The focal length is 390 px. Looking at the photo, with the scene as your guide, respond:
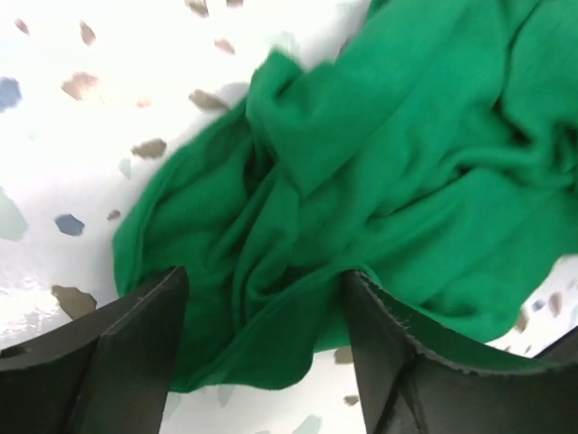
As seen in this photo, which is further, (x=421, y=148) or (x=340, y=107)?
(x=421, y=148)

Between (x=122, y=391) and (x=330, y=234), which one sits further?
(x=330, y=234)

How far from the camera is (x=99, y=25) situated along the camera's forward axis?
141mm

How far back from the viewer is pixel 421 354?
72 millimetres

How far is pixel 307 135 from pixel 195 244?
63 millimetres

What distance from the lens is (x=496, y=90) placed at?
194mm

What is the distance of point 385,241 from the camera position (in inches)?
6.45

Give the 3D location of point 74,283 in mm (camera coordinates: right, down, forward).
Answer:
(-83, 26, 147)

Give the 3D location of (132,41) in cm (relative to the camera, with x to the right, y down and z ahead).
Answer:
(-6.0, -6.8, 14.6)

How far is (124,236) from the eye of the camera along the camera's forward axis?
0.14 metres

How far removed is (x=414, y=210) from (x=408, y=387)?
0.346 feet

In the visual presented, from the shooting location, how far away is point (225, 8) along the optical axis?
16.0 cm

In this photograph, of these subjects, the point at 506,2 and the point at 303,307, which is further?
the point at 506,2

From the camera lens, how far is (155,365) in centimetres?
11.1

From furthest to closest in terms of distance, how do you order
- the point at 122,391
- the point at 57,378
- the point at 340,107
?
the point at 340,107, the point at 122,391, the point at 57,378

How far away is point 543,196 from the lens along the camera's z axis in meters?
0.23

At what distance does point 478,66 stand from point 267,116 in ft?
0.36

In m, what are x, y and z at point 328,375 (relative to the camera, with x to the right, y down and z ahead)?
(0.021, 0.084, 0.205)

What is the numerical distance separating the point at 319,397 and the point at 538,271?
0.15 m

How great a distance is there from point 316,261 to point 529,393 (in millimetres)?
113

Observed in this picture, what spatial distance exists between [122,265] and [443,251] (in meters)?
0.14

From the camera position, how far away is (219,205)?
0.510 feet

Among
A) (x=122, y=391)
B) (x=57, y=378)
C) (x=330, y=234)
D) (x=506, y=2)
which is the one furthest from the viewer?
(x=506, y=2)
